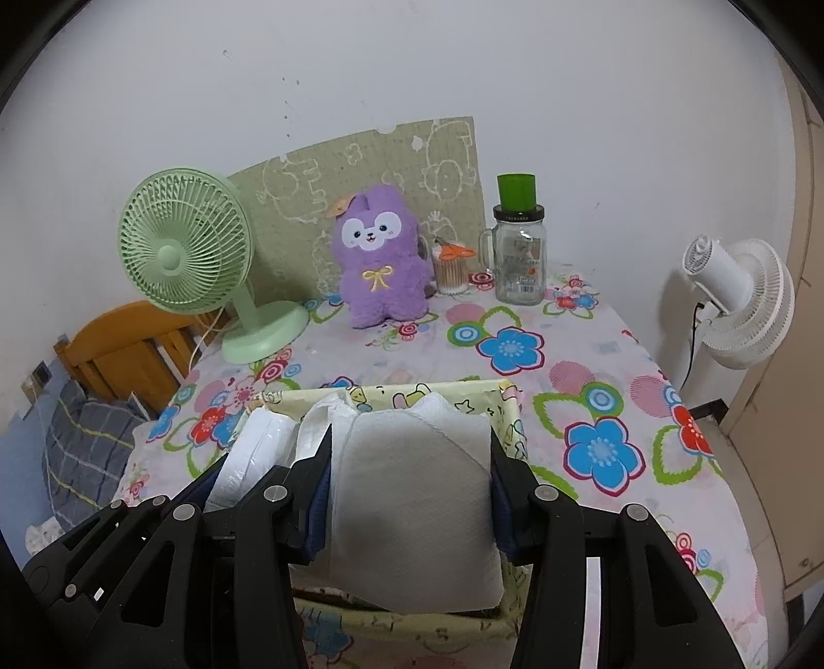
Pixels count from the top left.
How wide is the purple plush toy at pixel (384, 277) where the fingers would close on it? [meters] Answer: About 0.118 meters
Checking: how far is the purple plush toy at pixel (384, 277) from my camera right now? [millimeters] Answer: About 431 millimeters
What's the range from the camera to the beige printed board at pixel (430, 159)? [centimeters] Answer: About 44.3 centimeters
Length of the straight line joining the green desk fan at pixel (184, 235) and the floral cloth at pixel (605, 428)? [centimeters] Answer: About 50.5 centimeters
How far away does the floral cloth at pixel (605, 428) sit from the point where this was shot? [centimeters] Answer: About 25.2 centimeters
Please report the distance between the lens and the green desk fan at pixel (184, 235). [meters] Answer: About 0.293 meters
